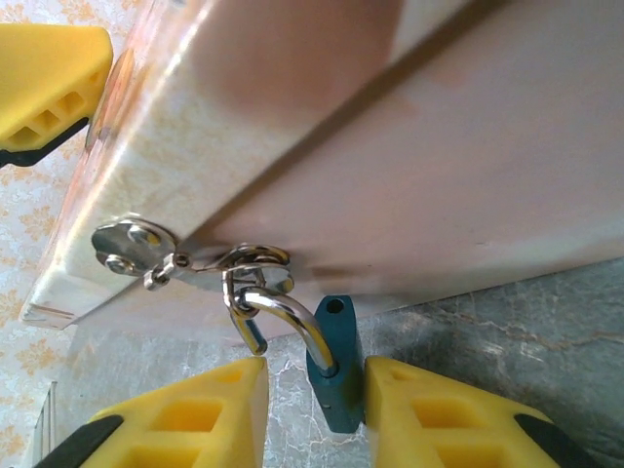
In the wrist camera image, does the gripper need to move up or down to point straight at the pink floral tin at (390, 146)? Answer: up
How far is the pink floral tin at (390, 146) displaced sideways from the gripper fingers (centimeters)? Count right as positive. Answer: 0.9
tool tip to the teal-blue padlock at (336, 391), distance please
Give it in centimeters. Answer: 1.1
